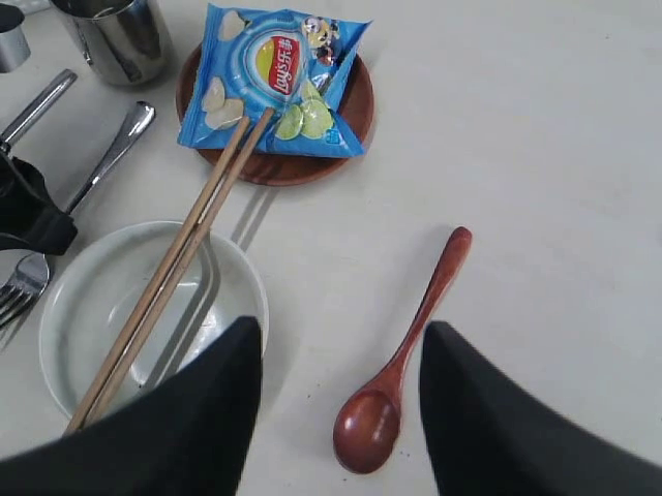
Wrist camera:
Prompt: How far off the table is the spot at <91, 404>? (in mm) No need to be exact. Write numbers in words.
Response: Sixty-three millimetres.

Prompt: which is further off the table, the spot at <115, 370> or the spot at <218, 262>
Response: The spot at <115, 370>.

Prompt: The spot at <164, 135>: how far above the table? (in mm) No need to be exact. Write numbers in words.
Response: Zero millimetres.

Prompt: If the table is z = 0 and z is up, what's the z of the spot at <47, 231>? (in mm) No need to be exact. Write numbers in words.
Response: Fifty-five millimetres.

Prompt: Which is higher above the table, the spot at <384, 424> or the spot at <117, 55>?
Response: The spot at <117, 55>.

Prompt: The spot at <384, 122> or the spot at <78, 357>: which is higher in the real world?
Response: The spot at <78, 357>.

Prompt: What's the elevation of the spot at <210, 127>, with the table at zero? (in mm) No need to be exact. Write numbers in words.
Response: Forty-nine millimetres.

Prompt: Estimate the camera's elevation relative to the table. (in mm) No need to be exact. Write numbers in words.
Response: Three hundred fifty-four millimetres.

